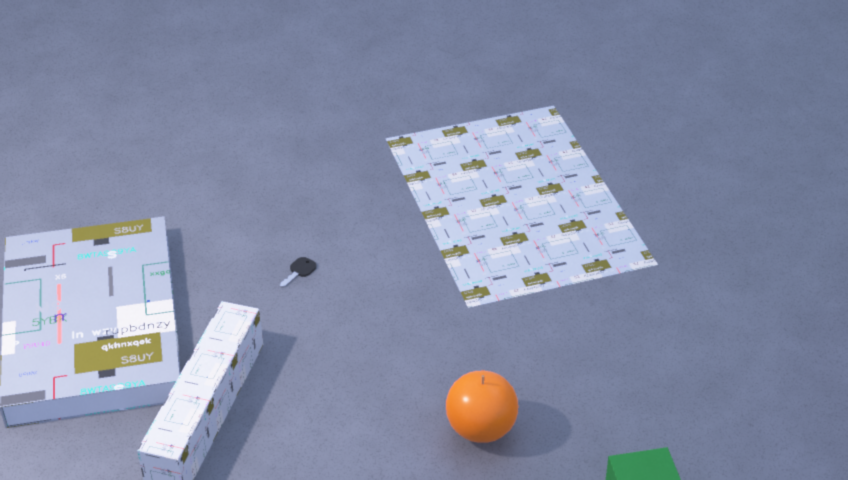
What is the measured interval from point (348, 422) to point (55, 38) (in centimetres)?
76.5

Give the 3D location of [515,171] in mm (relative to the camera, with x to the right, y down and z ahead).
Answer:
(103, -77, 1596)

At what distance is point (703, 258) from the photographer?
1.485 meters

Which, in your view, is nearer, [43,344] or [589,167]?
[43,344]

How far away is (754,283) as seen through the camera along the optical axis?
1455mm

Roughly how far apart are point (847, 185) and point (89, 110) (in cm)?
88.5

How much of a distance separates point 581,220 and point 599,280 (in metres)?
0.096

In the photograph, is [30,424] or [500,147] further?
[500,147]

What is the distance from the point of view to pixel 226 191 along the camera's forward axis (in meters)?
1.573

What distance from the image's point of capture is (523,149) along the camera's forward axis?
162.7 cm

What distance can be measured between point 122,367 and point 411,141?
472mm

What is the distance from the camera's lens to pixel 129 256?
144.9 cm

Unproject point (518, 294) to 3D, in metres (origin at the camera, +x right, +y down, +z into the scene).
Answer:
(0.097, 0.056, 1.445)

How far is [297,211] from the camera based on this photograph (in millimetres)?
1547

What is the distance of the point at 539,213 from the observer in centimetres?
154.1

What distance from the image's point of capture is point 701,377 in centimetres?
135.7

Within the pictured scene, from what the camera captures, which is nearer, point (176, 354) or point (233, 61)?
point (176, 354)

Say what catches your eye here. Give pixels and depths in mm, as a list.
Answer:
- book (87, 322): 1377 mm
- box (202, 395): 1275 mm
